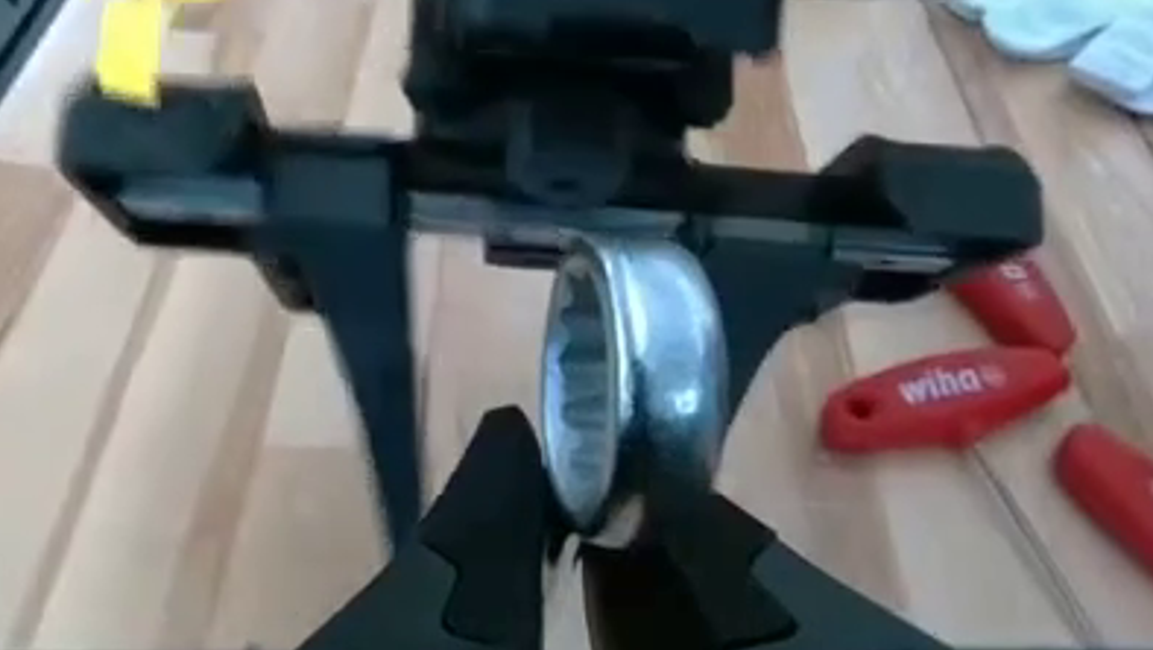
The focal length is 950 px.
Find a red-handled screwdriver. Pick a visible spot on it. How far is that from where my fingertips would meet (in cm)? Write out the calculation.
Where the fingertips would meet: at (571, 463), depth ~ 10.9 cm
Red-handled screwdriver: at (1008, 294), depth ~ 29.8 cm
Forward = object depth - fingertip depth = 29.8 - 10.9 = 18.9 cm
Right of the fingertips ~ 15.6 cm
Down from the fingertips ~ -2.1 cm
Straight-line distance = sqrt(forward**2 + right**2 + down**2) = sqrt(18.9**2 + 15.6**2 + (-2.1)**2) = 24.6 cm
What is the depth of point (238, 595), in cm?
24.1
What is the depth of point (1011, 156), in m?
0.17
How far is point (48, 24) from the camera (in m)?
0.41
